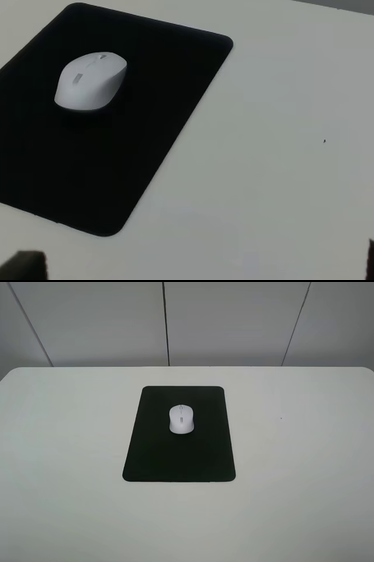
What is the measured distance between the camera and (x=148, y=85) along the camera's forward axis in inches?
22.17

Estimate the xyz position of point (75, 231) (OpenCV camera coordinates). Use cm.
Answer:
(-9.8, 8.1, 44.4)

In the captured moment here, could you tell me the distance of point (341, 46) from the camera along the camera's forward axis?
600 millimetres

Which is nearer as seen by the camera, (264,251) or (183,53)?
(264,251)

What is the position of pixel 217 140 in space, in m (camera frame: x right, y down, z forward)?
(0.031, 0.000, 0.508)

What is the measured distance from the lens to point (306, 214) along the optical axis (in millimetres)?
447

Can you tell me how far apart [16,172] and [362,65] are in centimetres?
39.3

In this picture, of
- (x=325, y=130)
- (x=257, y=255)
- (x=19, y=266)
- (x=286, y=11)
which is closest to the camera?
(x=19, y=266)

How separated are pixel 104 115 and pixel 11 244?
6.48 inches

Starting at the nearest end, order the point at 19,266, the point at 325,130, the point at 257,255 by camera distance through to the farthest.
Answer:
the point at 19,266 → the point at 257,255 → the point at 325,130

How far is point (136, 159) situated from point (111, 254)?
10.3cm

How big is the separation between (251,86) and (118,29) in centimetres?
19.2

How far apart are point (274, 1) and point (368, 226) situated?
347 millimetres

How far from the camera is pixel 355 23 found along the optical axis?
0.628m

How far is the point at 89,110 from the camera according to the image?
1.752 feet

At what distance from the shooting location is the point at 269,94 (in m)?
0.549

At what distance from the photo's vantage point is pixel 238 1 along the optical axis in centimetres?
66.7

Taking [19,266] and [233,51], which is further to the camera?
[233,51]

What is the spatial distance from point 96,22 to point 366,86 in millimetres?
338

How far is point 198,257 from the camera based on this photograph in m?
0.423

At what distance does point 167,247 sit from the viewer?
16.93 inches

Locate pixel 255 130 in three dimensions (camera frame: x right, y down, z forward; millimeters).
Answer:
(70, -9, 515)

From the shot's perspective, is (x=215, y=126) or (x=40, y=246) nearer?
(x=40, y=246)
